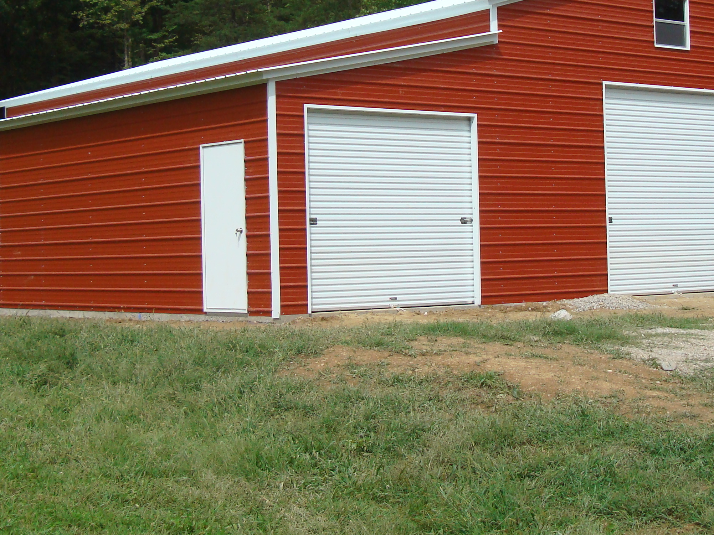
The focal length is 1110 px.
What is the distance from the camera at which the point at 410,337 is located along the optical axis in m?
9.76

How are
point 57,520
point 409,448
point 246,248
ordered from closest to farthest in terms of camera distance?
point 57,520, point 409,448, point 246,248

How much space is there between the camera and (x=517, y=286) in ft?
47.7

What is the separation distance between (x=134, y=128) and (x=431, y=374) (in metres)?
7.32

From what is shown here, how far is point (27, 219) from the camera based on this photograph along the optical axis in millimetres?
16207

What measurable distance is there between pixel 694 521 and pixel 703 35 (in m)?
12.8

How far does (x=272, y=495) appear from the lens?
19.9ft

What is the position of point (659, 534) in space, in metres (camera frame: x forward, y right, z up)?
(5.53, 1.51, -1.33)

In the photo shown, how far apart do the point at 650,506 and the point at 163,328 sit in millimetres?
6203

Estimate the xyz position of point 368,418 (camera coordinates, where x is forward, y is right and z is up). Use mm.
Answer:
(7236, 75, -976)

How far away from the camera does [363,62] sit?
514 inches

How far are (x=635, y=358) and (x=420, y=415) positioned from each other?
2653 mm

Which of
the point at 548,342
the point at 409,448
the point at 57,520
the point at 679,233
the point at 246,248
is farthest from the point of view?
the point at 679,233

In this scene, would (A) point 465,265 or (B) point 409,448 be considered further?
(A) point 465,265

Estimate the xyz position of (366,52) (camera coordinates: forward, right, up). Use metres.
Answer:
(14.18, 0.13, 2.77)

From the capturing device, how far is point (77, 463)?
6.29 meters

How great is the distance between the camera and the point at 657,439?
668 centimetres

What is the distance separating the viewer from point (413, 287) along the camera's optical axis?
1369 cm

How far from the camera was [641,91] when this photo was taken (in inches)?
638

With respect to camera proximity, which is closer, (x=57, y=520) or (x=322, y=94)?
(x=57, y=520)

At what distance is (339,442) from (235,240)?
20.6 ft

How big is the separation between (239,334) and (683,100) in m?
9.56
